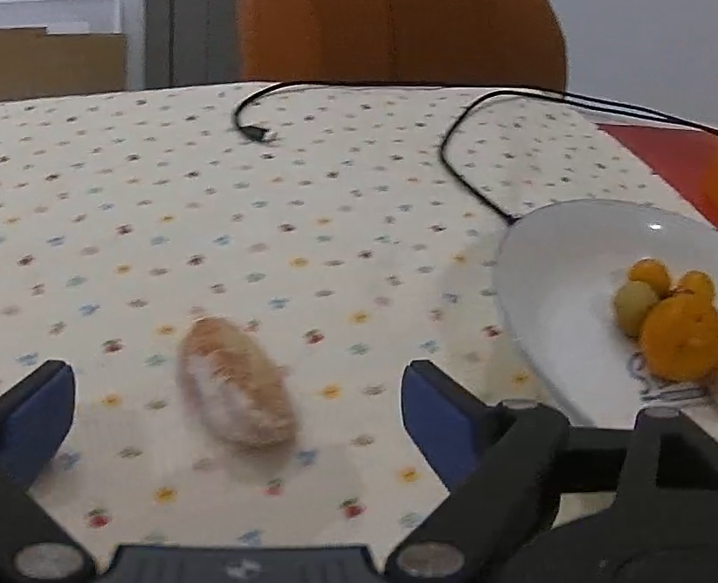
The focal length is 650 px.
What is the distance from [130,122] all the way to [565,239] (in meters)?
0.312

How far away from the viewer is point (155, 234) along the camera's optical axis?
0.339 m

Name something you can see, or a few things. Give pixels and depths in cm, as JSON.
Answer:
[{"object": "peeled citrus segment", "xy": [238, 380], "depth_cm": 24.2}, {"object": "greenish small fruit", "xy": [633, 304], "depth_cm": 31.4}, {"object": "worktop", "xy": [74, 229], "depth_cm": 33.2}]

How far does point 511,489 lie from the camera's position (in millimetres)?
82

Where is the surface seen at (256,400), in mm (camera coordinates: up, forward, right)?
(-41, 239, -37)

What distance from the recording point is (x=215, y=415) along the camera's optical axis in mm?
238

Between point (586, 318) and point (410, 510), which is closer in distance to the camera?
point (410, 510)

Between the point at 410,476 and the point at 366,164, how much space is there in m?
0.248

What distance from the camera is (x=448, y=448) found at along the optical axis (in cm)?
12.5

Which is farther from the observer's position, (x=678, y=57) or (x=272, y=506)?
(x=678, y=57)

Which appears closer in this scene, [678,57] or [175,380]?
[175,380]

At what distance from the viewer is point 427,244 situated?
0.369 m

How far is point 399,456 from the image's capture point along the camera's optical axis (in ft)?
0.819

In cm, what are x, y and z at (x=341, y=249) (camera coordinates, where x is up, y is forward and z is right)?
(2.3, 35.2, -1.0)

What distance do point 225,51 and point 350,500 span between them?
5.271 ft

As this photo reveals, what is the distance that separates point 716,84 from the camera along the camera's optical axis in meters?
0.967

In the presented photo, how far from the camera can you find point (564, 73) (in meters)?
0.798

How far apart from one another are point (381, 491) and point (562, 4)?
1.392m
